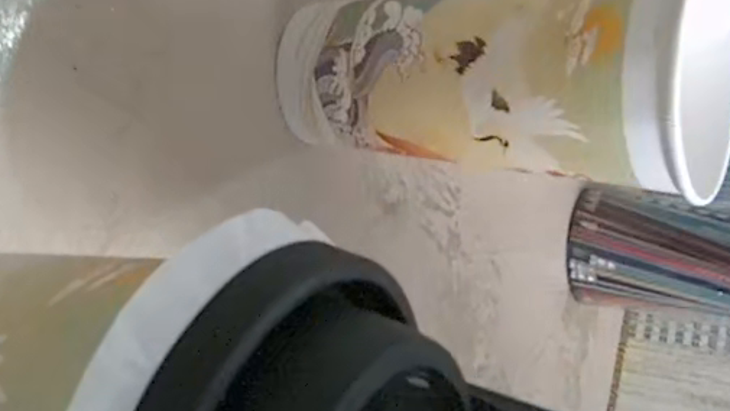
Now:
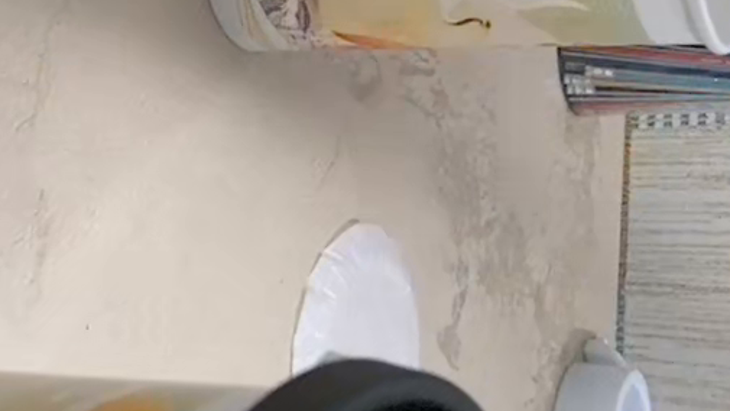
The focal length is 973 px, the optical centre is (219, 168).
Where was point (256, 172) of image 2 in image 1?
hidden
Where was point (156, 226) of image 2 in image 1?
hidden
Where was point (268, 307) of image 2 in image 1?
hidden
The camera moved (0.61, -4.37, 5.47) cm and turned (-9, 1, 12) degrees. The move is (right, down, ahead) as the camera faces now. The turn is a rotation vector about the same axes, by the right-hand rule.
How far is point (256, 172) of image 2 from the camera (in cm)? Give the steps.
Same point in image 1: hidden, so can't triangulate
Depth ≈ 35.6 cm
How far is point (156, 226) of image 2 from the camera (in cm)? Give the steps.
Same point in image 1: hidden, so can't triangulate
Depth ≈ 31.5 cm
